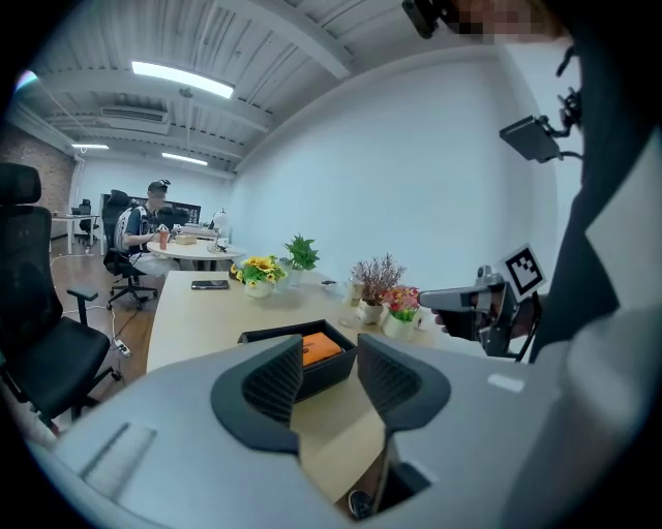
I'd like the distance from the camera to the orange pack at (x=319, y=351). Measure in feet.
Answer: About 0.9 ft from the camera.
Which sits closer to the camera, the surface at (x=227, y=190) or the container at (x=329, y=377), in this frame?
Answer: I'd say the container at (x=329, y=377).
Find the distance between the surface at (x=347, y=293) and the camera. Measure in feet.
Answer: 1.8 ft.
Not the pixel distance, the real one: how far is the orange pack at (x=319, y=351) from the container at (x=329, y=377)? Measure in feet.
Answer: Somewhere around 0.2 ft.
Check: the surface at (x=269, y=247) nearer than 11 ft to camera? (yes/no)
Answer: yes
